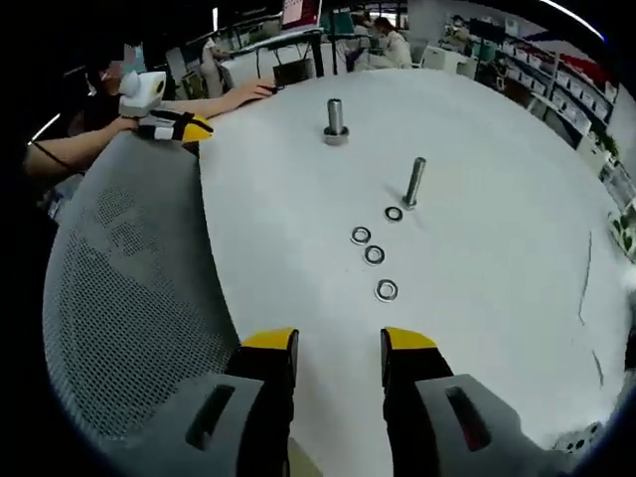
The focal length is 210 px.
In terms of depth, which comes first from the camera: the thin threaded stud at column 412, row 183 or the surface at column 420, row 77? The thin threaded stud at column 412, row 183.
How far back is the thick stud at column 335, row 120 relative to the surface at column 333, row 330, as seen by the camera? 10.2 cm.
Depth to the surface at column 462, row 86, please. 51.2 cm.
